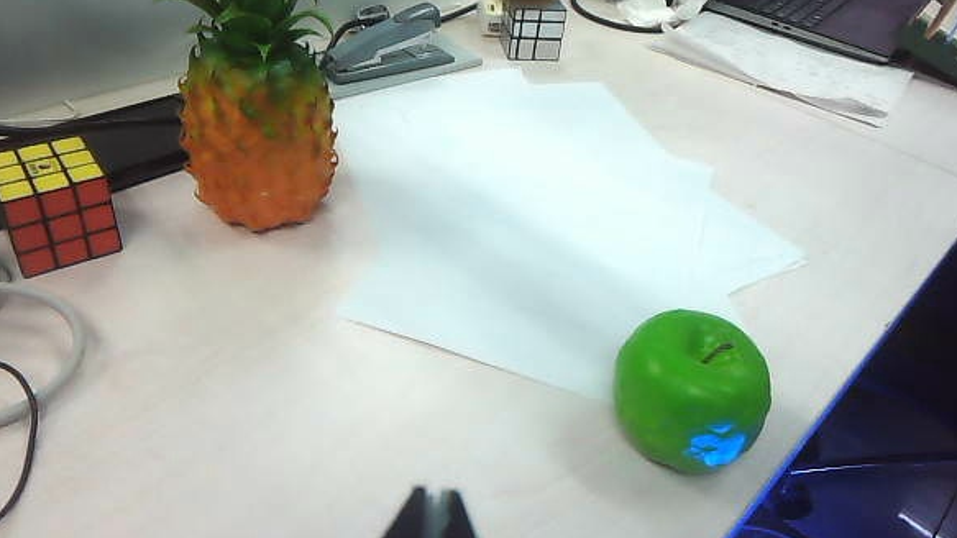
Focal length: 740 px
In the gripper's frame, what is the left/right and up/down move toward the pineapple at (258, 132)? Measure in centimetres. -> 15 cm to the left, then 11 cm down
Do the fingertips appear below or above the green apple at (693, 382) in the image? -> below
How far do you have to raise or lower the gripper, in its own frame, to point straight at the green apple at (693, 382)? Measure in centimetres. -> 17 cm down
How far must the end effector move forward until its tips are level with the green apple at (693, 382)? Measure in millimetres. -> 209 mm
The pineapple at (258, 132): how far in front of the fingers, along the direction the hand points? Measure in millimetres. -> 365 mm
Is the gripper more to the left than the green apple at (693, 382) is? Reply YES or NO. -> YES
